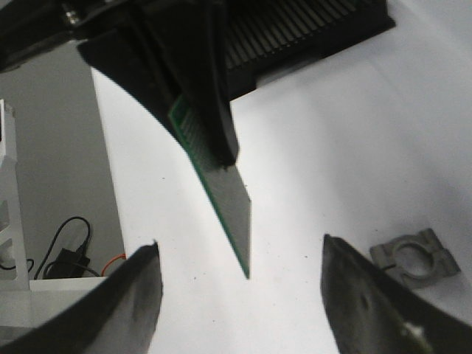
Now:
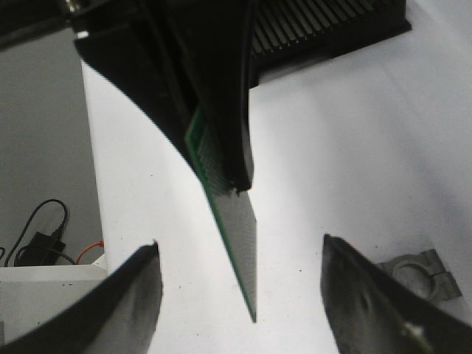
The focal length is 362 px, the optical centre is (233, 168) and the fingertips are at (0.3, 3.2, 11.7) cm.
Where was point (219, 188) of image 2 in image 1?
[207, 164]
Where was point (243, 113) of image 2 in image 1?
[219, 97]
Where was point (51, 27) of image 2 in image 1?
[59, 40]
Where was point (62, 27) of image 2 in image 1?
[68, 39]
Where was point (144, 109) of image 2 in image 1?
[136, 98]
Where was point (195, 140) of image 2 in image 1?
[177, 117]
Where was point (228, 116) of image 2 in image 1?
[207, 97]
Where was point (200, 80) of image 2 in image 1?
[180, 68]
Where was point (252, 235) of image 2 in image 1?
[246, 212]
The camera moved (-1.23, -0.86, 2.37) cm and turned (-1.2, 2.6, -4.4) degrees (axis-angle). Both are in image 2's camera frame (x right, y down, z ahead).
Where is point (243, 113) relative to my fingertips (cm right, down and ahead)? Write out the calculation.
In image 1: (219, 97)
Lens distortion: small
Without the rotation = (219, 97) rotated by (1.2, -2.6, 4.4) degrees = (208, 87)
Parallax in x = 208 - 243 = -35 px
Pixels from centre = 208 - 233 = -25 px
Depth = (focal length × move right - pixels from centre × move ahead) / parallax = (362 × (-1.23) - (-25) × 2.37) / (-35) = (-445.26 - (-59.25)) / (-35) = -386.01 / (-35) = 11.0 cm
Right of the camera = (x - centre x) × depth / focal length = (243 - 233) × 11.0 / 362 = 0.3 cm
Down from the camera = (y - centre y) × depth / focal length = (113 - 168) × 11.0 / 362 = -1.7 cm
From the fingertips = (right, down, depth) - fingertips = (0.3, -1.7, 11.0) - (0.3, 3.2, 11.7) = (0.0, -4.9, -0.7) cm
Between the fingers? no
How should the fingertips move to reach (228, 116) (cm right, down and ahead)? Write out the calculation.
In image 1: (207, 97)
Lens distortion: small
Without the rotation = (207, 97) rotated by (1.2, -2.6, 4.4) degrees = (196, 86)
Parallax in x = 196 - 228 = -32 px
Pixels from centre = 196 - 233 = -37 px
Depth = (focal length × move right - pixels from centre × move ahead) / parallax = (362 × (-1.23) - (-37) × 2.37) / (-32) = (-445.26 - (-87.69)) / (-32) = -357.57 / (-32) = 11.2 cm
Right of the camera = (x - centre x) × depth / focal length = (228 - 233) × 11.2 / 362 = -0.2 cm
Down from the camera = (y - centre y) × depth / focal length = (116 - 168) × 11.2 / 362 = -1.6 cm
From the fingertips = (right, down, depth) - fingertips = (-0.2, -1.6, 11.2) - (0.3, 3.2, 11.7) = (-0.5, -4.8, -0.5) cm
Between the fingers? no
